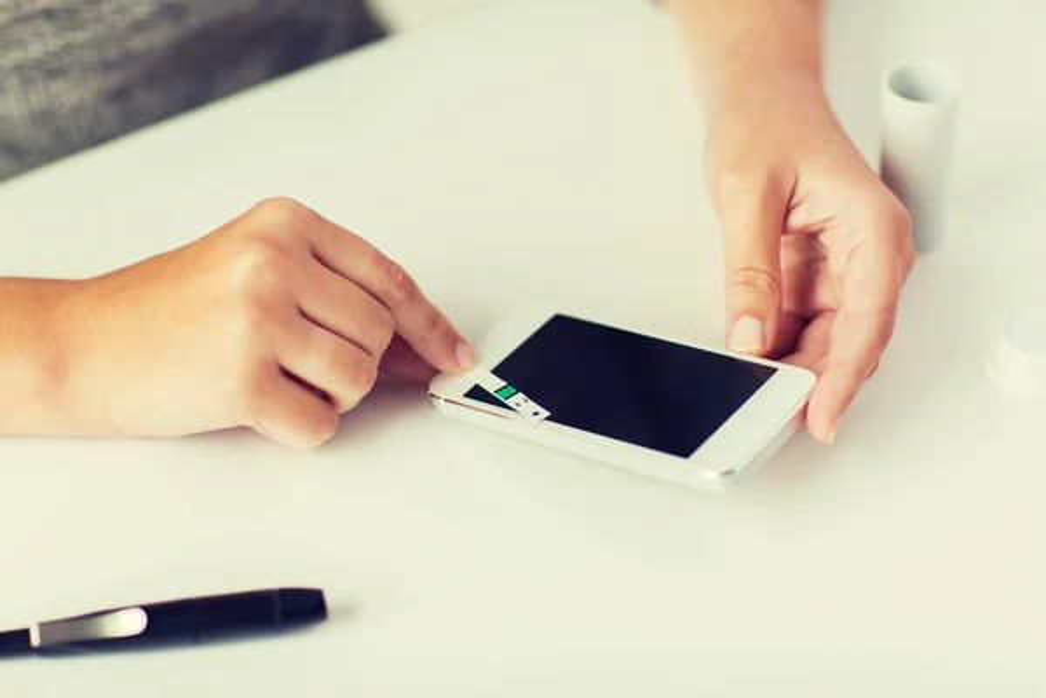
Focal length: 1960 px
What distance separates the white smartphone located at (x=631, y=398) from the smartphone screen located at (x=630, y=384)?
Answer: 8 millimeters.
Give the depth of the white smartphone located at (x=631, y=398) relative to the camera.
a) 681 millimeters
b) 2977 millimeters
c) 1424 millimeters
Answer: a
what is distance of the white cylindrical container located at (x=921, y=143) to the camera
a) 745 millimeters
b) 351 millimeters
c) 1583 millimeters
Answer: a
